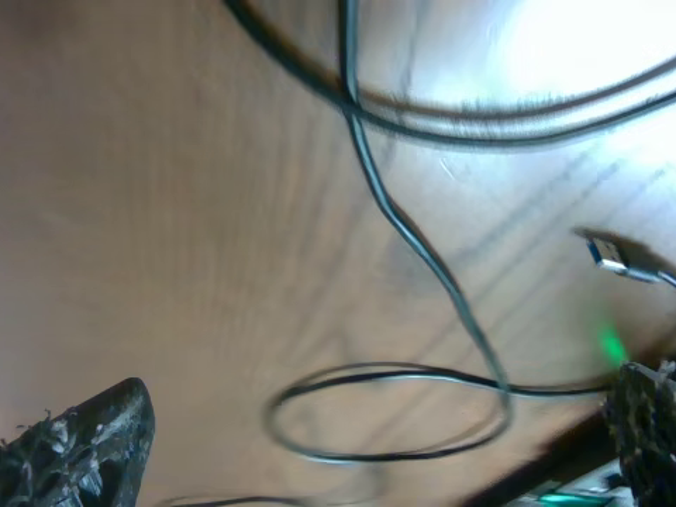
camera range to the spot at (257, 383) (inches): 10.6
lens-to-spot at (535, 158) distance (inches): 6.0
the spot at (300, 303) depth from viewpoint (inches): 8.4
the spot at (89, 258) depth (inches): 7.5
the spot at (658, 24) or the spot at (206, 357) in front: spot at (658, 24)
